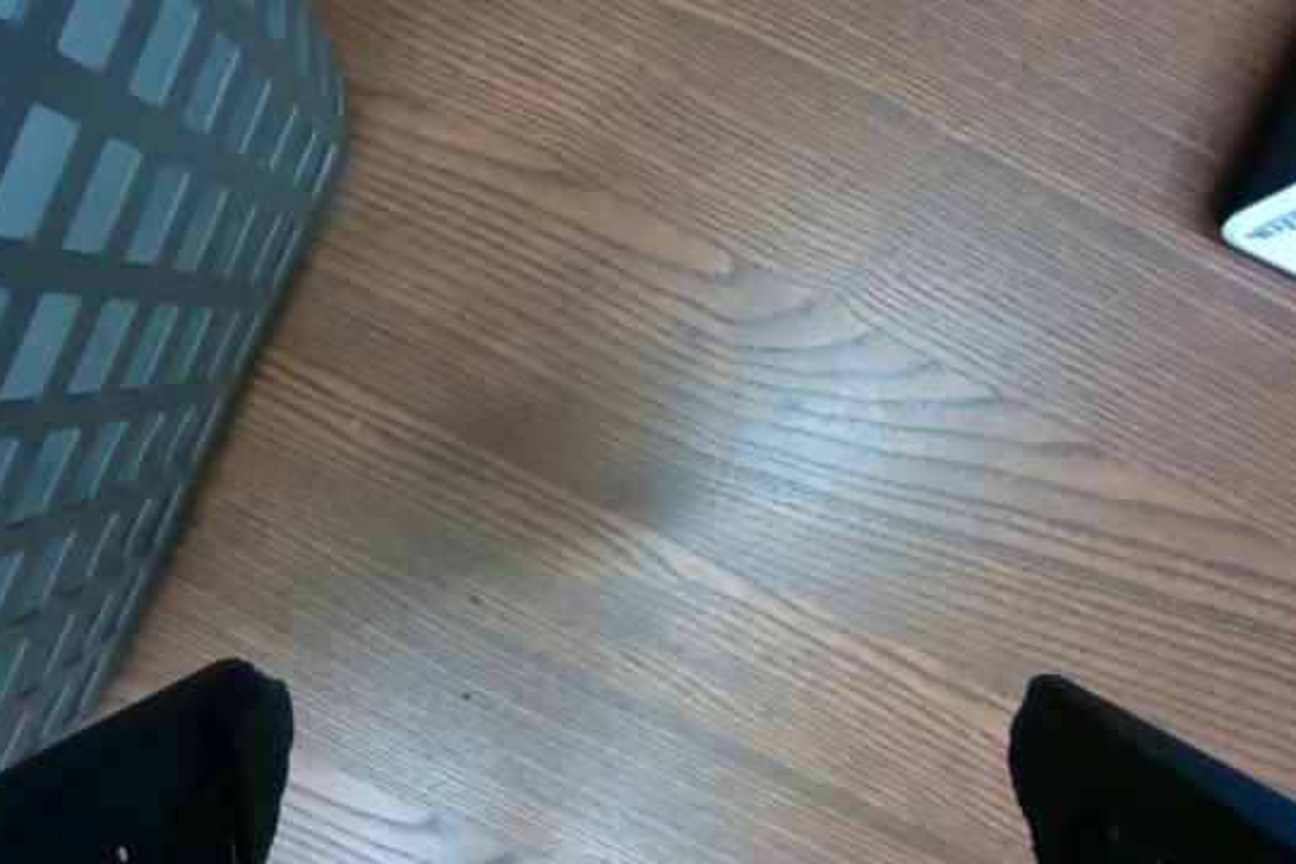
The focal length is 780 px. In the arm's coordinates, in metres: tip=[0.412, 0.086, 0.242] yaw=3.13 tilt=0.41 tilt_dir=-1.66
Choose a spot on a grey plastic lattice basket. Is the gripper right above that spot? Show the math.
Grey plastic lattice basket: pixel (106, 133)
Going straight down, the gripper lands at: (618, 482)
Offset right in the picture ≈ -0.113 m
Offset up in the picture ≈ 0.093 m
Picture right, in the arm's axes = (cos(yaw), sin(yaw)) = (cos(3.13), sin(3.13)) = (-1.000, 0.012)
Picture up, in the arm's axes = (-sin(yaw), cos(yaw)) = (-0.012, -1.000)
Move = offset right × picture right + offset up × picture up = -0.113 × (-1.000, 0.012) + 0.093 × (-0.012, -1.000) = (0.112, -0.094) m
Target = tip + move = (0.412, 0.086) + (0.112, -0.094) = (0.524, -0.008) m
Length of the move = √(0.112² + (-0.094)²) = 0.146 m
Lined up (within 0.02 m)? 0.146 ≥ 0.02, so no
